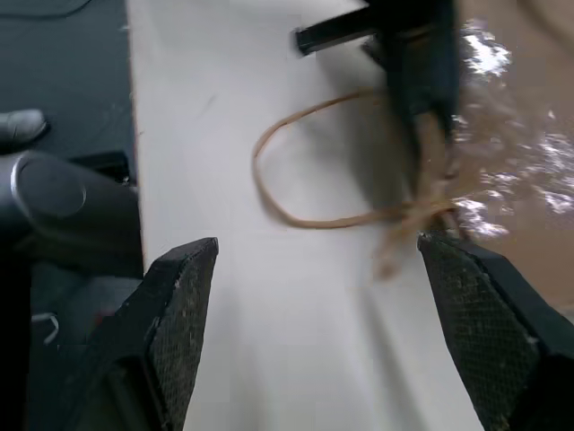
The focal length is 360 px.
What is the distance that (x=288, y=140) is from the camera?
0.205 metres

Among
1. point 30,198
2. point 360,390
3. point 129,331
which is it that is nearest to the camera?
point 129,331

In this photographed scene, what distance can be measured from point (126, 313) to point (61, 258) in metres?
0.320

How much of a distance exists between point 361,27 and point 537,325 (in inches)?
5.87

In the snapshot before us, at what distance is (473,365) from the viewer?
0.073 meters

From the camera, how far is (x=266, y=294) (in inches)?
6.44

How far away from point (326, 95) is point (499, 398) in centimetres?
19.0

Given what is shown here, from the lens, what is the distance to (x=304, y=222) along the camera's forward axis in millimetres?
183

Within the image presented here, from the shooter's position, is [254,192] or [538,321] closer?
[538,321]

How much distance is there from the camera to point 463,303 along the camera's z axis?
0.257ft

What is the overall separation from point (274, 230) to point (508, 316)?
4.91 inches

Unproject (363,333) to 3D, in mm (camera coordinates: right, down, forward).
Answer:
(37, 54, 160)

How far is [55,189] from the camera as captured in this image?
305 millimetres

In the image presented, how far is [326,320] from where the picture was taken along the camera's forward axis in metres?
0.161

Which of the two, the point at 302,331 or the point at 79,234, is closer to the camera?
the point at 302,331

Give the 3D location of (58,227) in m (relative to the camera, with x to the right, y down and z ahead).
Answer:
(-0.194, 0.011, 0.304)

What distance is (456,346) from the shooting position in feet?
0.265

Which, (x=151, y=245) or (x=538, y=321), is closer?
(x=538, y=321)

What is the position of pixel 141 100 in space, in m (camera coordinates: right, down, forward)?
(-0.084, -0.068, 0.209)

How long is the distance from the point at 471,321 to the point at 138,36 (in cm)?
25.2

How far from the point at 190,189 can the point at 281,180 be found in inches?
1.91

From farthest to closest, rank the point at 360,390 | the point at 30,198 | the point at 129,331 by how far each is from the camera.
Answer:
1. the point at 30,198
2. the point at 360,390
3. the point at 129,331

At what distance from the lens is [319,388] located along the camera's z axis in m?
0.148
